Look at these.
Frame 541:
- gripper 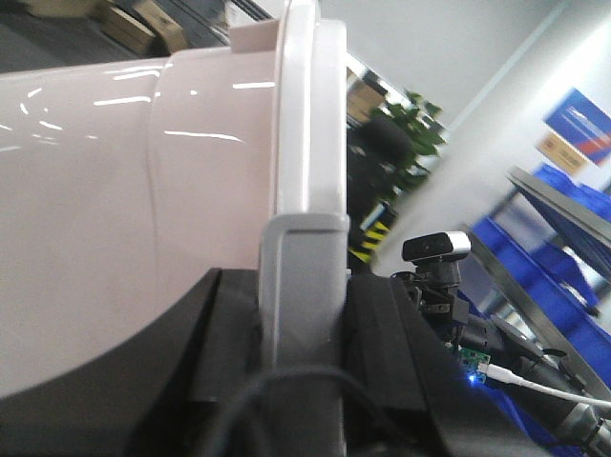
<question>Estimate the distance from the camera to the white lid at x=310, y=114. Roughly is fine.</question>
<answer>Along the camera's viewing axis, the white lid at x=310, y=114 is 12 cm out.</answer>
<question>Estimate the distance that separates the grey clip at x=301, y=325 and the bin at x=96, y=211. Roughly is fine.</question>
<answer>The direct distance between the grey clip at x=301, y=325 and the bin at x=96, y=211 works out to 12 cm.</answer>
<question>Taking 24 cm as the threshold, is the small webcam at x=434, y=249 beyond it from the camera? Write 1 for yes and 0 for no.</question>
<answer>1</answer>
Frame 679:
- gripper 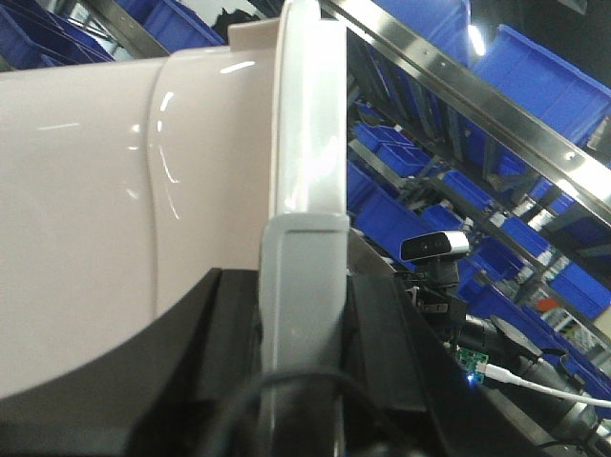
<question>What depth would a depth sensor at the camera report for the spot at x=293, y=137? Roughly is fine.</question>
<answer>The spot at x=293, y=137 sits 11 cm from the camera.</answer>
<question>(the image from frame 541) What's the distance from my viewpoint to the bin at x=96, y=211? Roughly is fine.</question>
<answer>The bin at x=96, y=211 appears at a camera distance of 18 cm.</answer>
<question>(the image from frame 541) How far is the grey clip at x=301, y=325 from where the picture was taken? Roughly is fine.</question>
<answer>From where the picture was taken, the grey clip at x=301, y=325 is about 10 cm away.</answer>
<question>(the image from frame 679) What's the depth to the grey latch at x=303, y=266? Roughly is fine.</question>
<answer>From where the picture was taken, the grey latch at x=303, y=266 is about 9 cm away.</answer>
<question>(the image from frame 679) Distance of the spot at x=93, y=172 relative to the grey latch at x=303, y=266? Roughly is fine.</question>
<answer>Between the grey latch at x=303, y=266 and the spot at x=93, y=172, the distance is 12 cm.</answer>
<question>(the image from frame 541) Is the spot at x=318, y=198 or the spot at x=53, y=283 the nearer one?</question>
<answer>When the spot at x=318, y=198 and the spot at x=53, y=283 are compared by distance to the camera, the closer is the spot at x=318, y=198.</answer>
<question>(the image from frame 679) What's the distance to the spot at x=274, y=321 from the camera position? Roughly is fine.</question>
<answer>The camera is separated from the spot at x=274, y=321 by 9 cm.</answer>
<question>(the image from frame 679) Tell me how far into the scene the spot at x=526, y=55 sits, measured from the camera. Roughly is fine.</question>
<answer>From where the picture was taken, the spot at x=526, y=55 is about 103 cm away.</answer>
